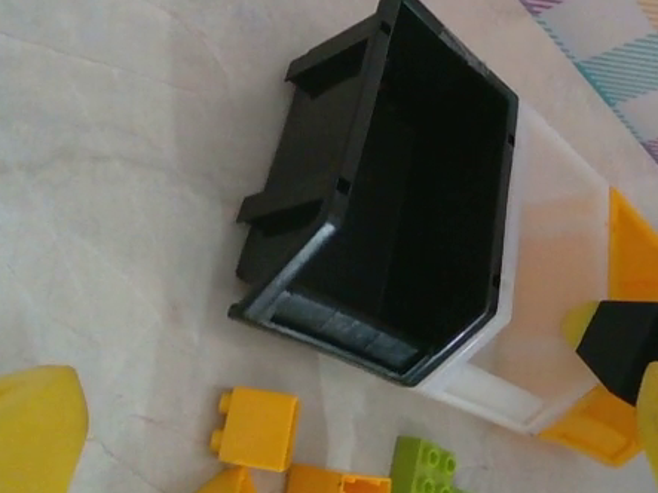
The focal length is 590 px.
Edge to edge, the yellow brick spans 3.2 centimeters.
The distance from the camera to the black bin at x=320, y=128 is 27.7 centimeters.
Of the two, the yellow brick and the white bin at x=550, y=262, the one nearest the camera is the yellow brick.
